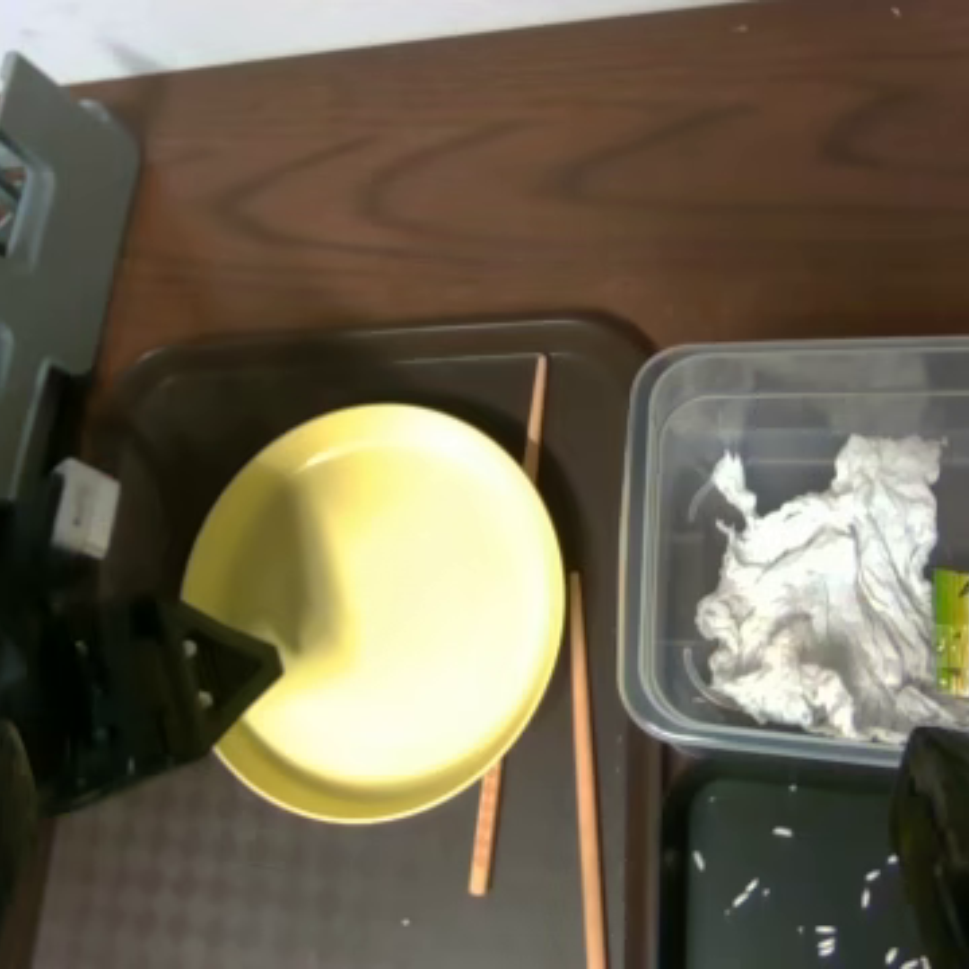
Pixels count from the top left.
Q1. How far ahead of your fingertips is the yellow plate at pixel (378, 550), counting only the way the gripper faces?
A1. 291 millimetres forward.

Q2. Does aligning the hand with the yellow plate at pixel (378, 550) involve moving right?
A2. no

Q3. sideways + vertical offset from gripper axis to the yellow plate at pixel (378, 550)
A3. 36 millimetres left; 131 millimetres down.

